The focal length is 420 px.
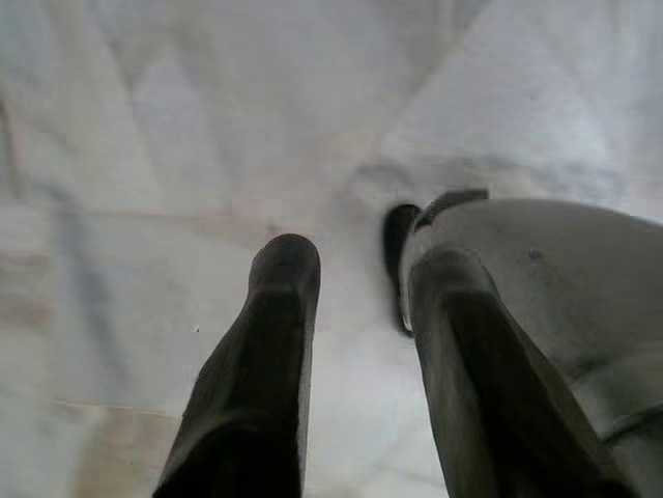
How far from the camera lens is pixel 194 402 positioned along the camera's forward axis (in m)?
0.063

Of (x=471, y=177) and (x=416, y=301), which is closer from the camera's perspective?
(x=416, y=301)

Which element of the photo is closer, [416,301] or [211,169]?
[416,301]

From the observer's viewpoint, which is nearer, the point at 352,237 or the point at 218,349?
the point at 218,349

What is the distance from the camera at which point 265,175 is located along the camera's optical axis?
0.624 metres

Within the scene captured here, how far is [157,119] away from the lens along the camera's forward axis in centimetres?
62.2

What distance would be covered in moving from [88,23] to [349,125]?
40.2cm

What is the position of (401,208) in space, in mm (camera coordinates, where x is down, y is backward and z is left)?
(-55, -619, -98)

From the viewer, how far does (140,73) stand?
2.017ft

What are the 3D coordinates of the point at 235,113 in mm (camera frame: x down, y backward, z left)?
(-190, -614, 142)

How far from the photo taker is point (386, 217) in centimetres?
62.2

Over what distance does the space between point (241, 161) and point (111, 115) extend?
20.5 cm

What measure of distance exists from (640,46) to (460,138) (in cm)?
27.1

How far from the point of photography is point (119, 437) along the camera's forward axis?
71.3cm

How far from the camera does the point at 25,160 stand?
2.106 ft

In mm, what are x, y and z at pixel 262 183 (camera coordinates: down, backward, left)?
(-92, -626, 105)

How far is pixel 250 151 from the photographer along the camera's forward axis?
24.42 inches

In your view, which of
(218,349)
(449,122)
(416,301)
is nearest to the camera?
(218,349)

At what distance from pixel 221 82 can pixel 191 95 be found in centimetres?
4.9

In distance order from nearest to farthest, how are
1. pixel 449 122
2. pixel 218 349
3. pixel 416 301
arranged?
1. pixel 218 349
2. pixel 416 301
3. pixel 449 122

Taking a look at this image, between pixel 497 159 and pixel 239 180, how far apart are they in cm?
37.5

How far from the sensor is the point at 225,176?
24.72 inches

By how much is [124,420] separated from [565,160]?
80.3 cm
